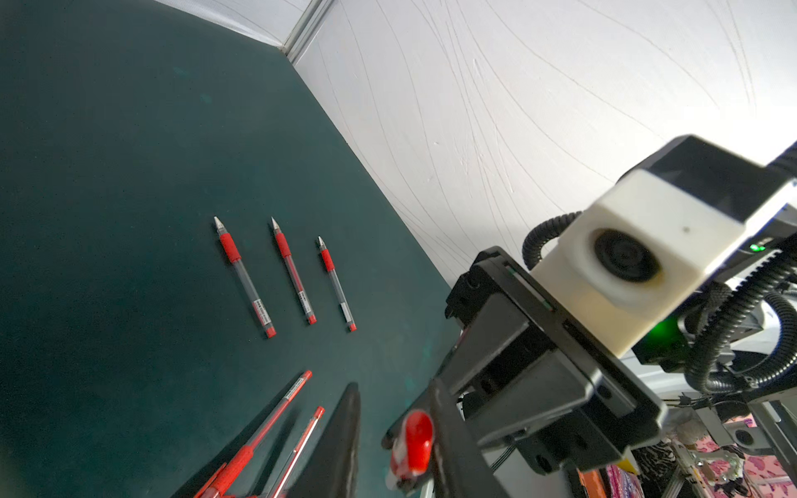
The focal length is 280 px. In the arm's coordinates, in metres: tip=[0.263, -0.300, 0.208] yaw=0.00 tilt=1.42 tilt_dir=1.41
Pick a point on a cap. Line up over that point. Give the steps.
Cap: at (411, 444)
Where the gripper would land: (179, 497)
Gap right in the image ≈ 0.003 m
Gap up in the image ≈ -0.013 m (measured in the arm's xy plane; from this camera angle, the point appears above the landing spot)
Image right, in the arm's axes = (cos(yaw), sin(yaw)) = (cos(0.00), sin(0.00)) = (1.000, 0.000)
Image up, in the arm's axes = (-sin(yaw), cos(yaw)) = (0.000, 1.000)
Move = gap right × image right + gap up × image up = 0.003 × (1.000, 0.000) + (-0.013) × (0.000, 1.000) = (0.003, -0.013) m
Target = tip + move = (0.263, -0.300) + (0.003, -0.013) = (0.266, -0.313) m
Length of the move = √(0.003² + (-0.013)²) = 0.013 m
Lined up to begin with (within 0.02 m)? 0.013 < 0.02, so yes
